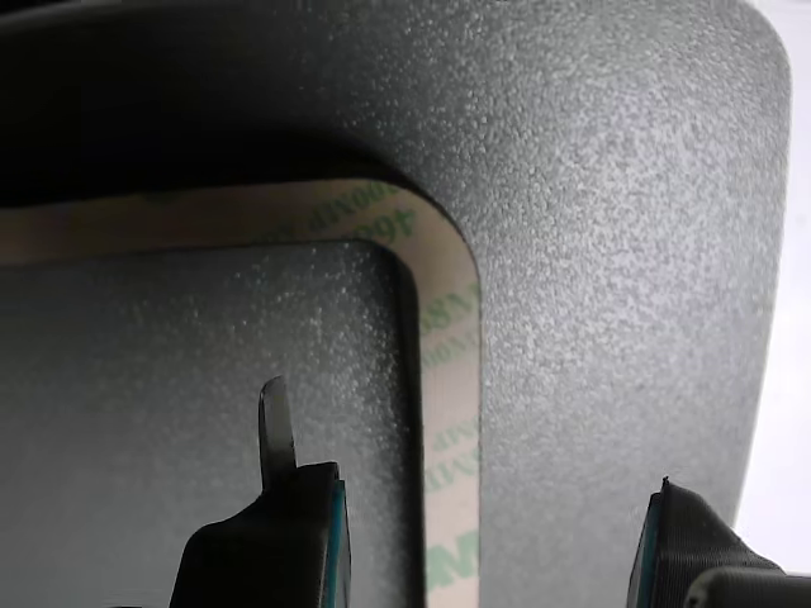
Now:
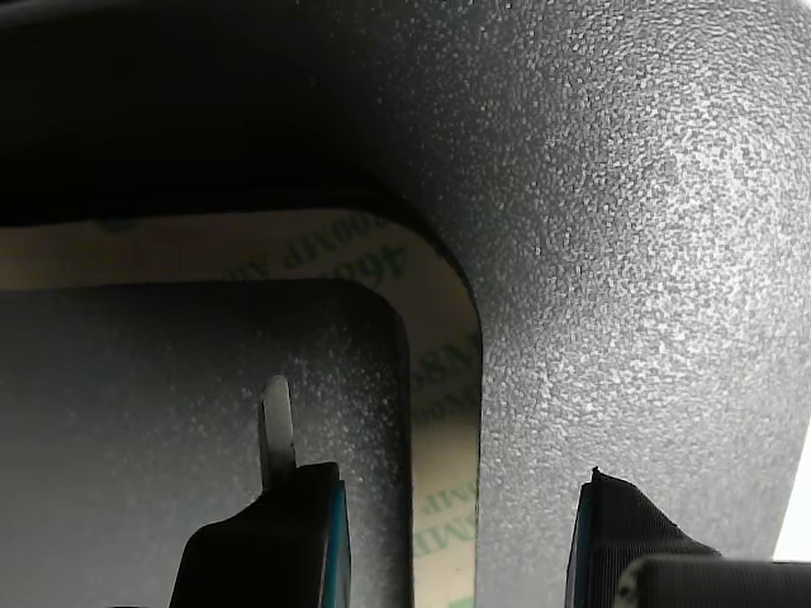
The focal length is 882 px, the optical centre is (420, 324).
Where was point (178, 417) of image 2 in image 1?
[203, 380]
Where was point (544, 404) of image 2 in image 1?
[530, 354]
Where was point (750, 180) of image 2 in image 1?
[699, 151]
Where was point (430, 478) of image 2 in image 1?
[438, 416]
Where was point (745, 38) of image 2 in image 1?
[690, 29]
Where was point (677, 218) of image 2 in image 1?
[638, 185]
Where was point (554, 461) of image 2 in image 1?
[540, 406]
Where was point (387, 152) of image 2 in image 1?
[390, 135]
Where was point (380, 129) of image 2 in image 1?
[384, 115]
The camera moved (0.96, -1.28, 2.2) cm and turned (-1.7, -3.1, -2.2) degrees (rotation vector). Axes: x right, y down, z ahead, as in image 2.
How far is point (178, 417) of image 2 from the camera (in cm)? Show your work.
Match in image 1: (203, 380)
Lens distortion: too large to triangulate
Estimated depth: about 16.0 cm
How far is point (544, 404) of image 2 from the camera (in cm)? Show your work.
Match in image 1: (530, 354)
Lens distortion: small
Without the rotation = (530, 354) rotated by (1.7, 3.1, 2.2) degrees = (578, 333)
Disparity in y = 333 - 404 = -71 px
Pixels from centre = 333 - 324 = 9 px
Depth = (focal length * move down - pixels from centre * move ahead) / disparity = (882 * (-1.28) - 9 * 2.2) / (-71) = (-1128.96 - 19.8) / (-71) = -1148.76 / (-71) = 16.2 cm
